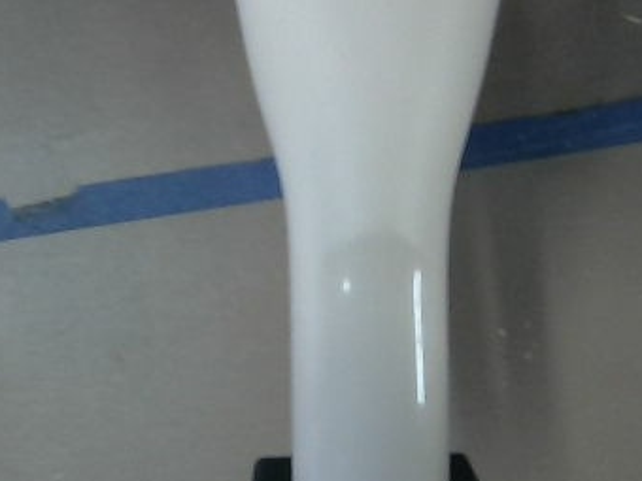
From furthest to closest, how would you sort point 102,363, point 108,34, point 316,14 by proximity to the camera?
point 102,363 > point 108,34 > point 316,14

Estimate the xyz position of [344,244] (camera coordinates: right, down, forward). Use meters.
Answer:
(0.003, 0.000, 0.124)

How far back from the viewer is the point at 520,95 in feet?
0.624

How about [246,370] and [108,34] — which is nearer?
[108,34]

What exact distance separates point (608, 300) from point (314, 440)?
0.354ft

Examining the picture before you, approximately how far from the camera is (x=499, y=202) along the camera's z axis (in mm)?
200

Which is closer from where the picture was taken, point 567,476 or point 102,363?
point 102,363

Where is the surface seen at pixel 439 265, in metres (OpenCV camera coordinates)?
(0.017, 0.004, 0.130)

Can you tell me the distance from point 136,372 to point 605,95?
0.125m

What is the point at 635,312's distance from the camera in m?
0.213

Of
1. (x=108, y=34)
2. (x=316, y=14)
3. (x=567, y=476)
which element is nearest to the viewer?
(x=316, y=14)

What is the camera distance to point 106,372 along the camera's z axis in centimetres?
21.0

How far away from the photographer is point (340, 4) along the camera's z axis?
115 millimetres

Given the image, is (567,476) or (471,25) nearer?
(471,25)

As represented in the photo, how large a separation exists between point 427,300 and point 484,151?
0.075m

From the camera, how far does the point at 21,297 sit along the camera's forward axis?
0.201 metres

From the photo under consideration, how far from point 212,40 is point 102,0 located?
0.93 inches

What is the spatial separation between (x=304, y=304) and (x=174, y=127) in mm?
74

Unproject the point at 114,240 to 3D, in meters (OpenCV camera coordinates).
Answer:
(-0.047, 0.000, 0.197)

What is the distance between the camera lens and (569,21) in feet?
0.606

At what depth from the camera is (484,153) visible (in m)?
0.194

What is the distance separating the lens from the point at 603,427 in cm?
22.6
